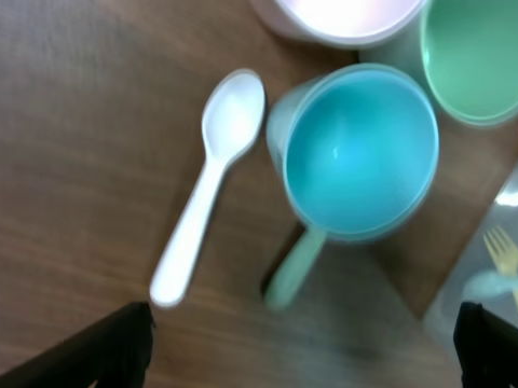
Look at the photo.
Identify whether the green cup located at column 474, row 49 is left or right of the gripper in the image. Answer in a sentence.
For alignment with the green cup located at column 474, row 49, the direction of travel is right.
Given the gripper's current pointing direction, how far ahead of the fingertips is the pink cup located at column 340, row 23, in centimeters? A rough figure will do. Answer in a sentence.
The axial distance from the jaws to the pink cup located at column 340, row 23 is 9 centimeters.
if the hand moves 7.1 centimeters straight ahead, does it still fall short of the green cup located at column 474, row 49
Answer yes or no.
Yes.
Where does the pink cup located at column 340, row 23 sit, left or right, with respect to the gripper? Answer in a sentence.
The pink cup located at column 340, row 23 is positioned to the gripper's right.
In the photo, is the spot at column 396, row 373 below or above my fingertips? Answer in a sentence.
In the photo, the spot at column 396, row 373 is below the fingertips.
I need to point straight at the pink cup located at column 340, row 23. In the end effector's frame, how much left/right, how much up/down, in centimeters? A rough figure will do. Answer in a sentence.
To center the pink cup located at column 340, row 23 on the tool axis, the gripper moves 2 centimeters to the right and 7 centimeters up.
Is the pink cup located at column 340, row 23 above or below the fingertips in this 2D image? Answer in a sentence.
The pink cup located at column 340, row 23 appears above the fingertips in the 2D image.
